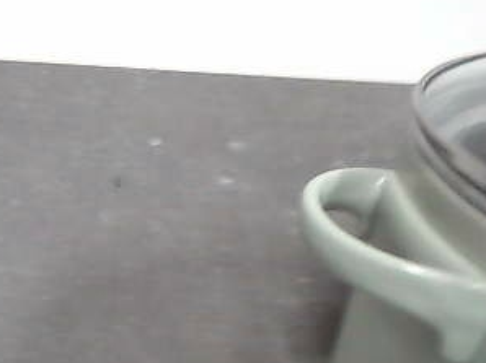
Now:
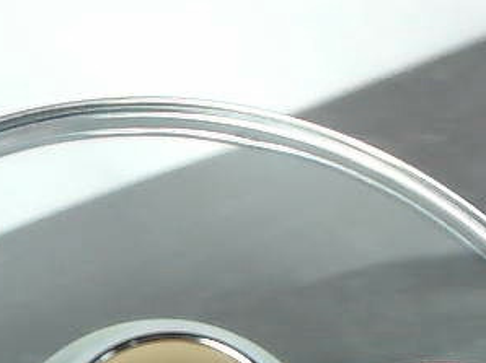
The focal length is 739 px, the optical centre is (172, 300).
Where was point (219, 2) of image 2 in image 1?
out of view
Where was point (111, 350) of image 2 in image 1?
moved
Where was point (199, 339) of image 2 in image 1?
moved
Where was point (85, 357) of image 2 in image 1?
moved
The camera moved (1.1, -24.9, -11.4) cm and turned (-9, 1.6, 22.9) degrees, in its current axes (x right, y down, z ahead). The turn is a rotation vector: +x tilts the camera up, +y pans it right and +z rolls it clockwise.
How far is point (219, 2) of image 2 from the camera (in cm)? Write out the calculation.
In image 1: out of view, so can't triangulate
Depth by eye: about 72.0 cm
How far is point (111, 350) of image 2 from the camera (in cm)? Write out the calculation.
In image 1: it moved, so can't triangulate
Depth by eye: about 11.9 cm
